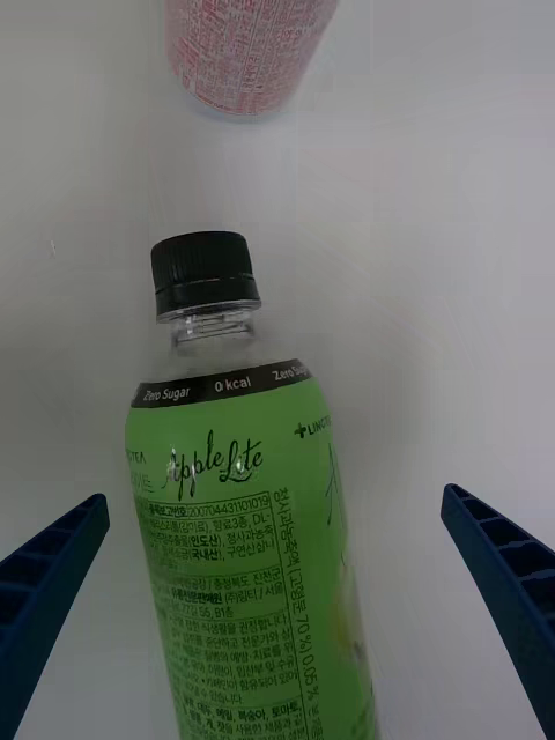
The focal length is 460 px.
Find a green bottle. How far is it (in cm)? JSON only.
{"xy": [250, 509], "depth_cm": 11.4}
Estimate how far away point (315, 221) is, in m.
0.184
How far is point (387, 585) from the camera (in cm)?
19.5
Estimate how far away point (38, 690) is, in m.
0.164
